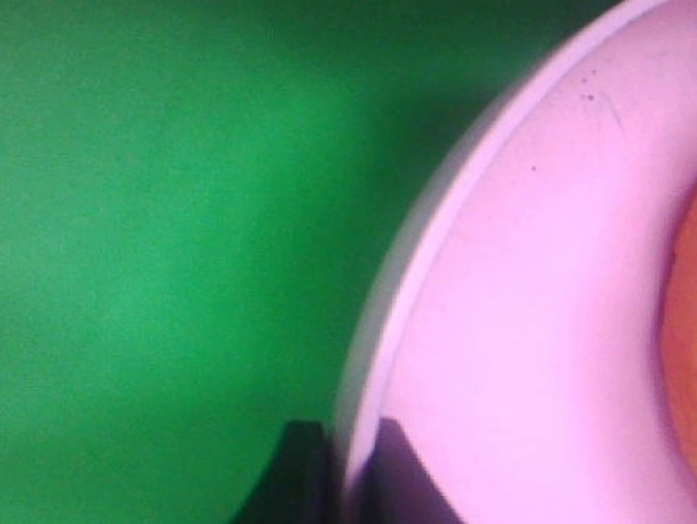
Q1. I need to know which of the spot at pixel (572, 118) and the spot at pixel (80, 53) is farther from the camera.
A1. The spot at pixel (80, 53)

Q2. I need to know which of the spot at pixel (353, 412) and the spot at pixel (564, 404) is farther from the camera.
A2. The spot at pixel (564, 404)

Q3. I need to know which of the spot at pixel (377, 344) and the spot at pixel (427, 150) is farther from the camera.
A3. The spot at pixel (427, 150)

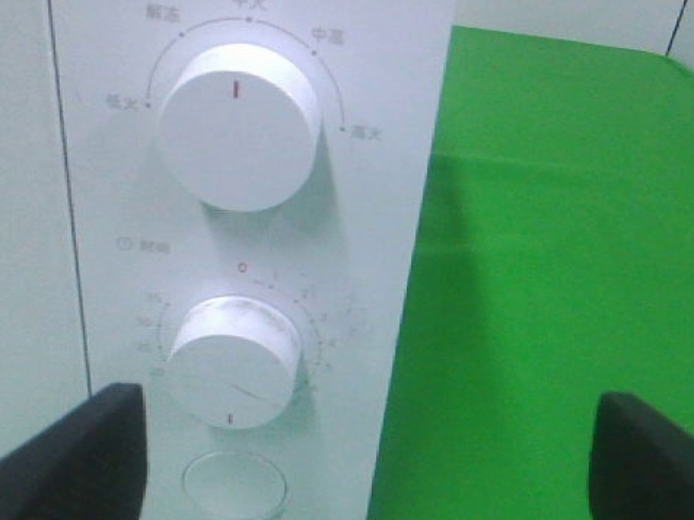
Q4. I need to know which of the spot at pixel (137, 139) and the spot at pixel (425, 209) is farther from the camera.
A4. The spot at pixel (425, 209)

Q5. I need to know which of the spot at pixel (677, 392) and the spot at pixel (318, 312) is farther from the camera.
A5. The spot at pixel (677, 392)

Q6. I need to know which of the spot at pixel (255, 236) and the spot at pixel (194, 501) is farther from the camera.
A6. The spot at pixel (194, 501)

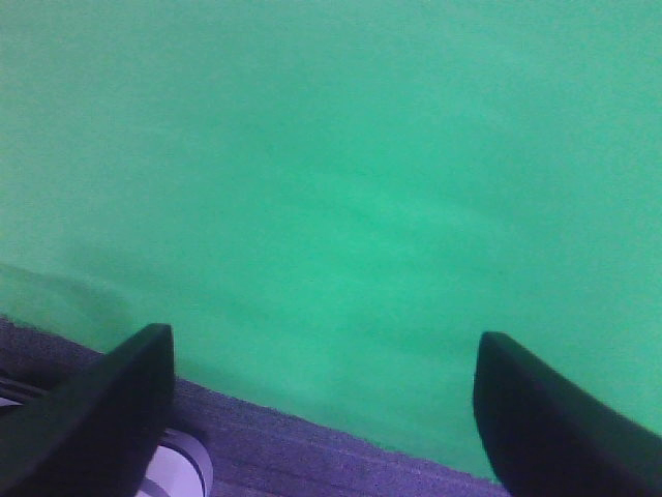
Q7. I need to know which of the spot at pixel (99, 424) and the spot at pixel (637, 173) is farther from the camera.
A7. The spot at pixel (637, 173)

